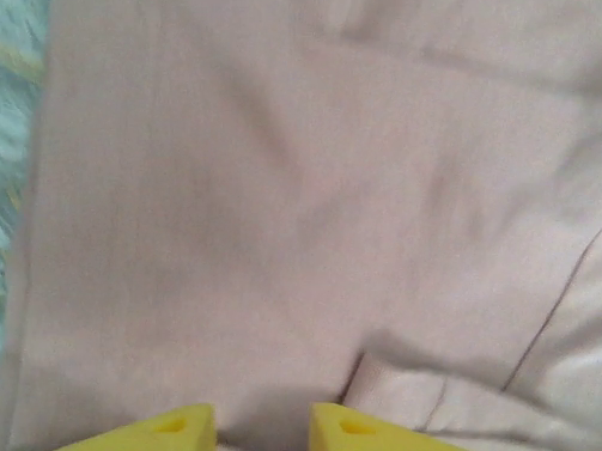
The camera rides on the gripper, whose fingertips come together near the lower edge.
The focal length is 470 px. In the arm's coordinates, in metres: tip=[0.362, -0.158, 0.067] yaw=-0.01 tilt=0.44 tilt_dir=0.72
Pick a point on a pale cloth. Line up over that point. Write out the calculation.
Pale cloth: at (340, 183)
Going straight down, the gripper lands at: (207, 348)
Offset right in the image ≈ 0.042 m
Offset up in the image ≈ 0.047 m
Image right, in the arm's axes = (cos(yaw), sin(yaw)) = (cos(-0.01), sin(-0.01)) = (1.000, -0.010)
Image up, in the arm's axes = (-sin(yaw), cos(yaw)) = (0.010, 1.000)
Move = offset right × image right + offset up × image up = 0.042 × (1.000, -0.010) + 0.047 × (0.010, 1.000) = (0.042, 0.047) m
New position = tip + move = (0.362, -0.158) + (0.042, 0.047) = (0.404, -0.111) m
Distance to move = √(0.042² + 0.047²) = 0.063 m
Lined up before the move (within 0.02 m)? 0.063 ≥ 0.02, so no
